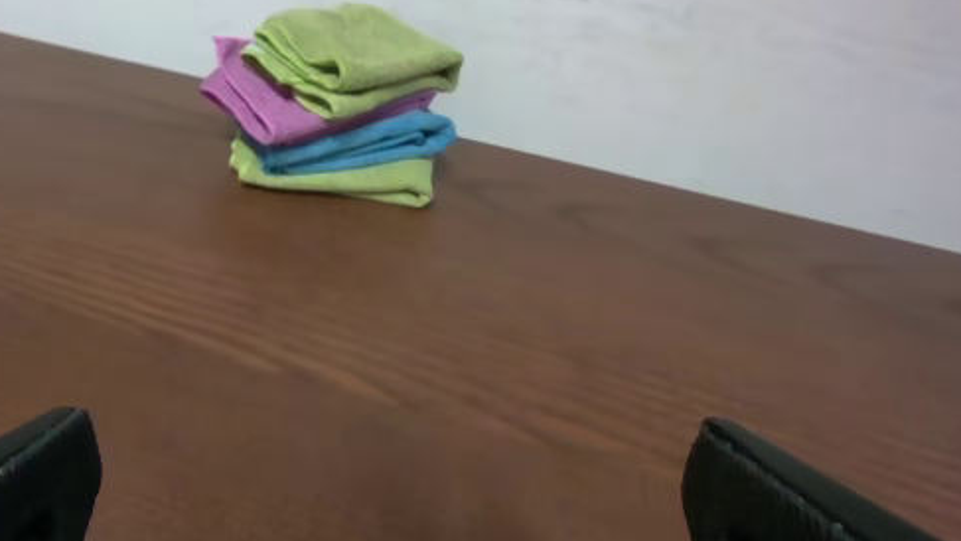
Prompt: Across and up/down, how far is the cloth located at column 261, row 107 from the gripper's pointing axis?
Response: Left by 0.089 meters and down by 0.055 meters

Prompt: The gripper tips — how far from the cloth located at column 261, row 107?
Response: Around 0.379 meters

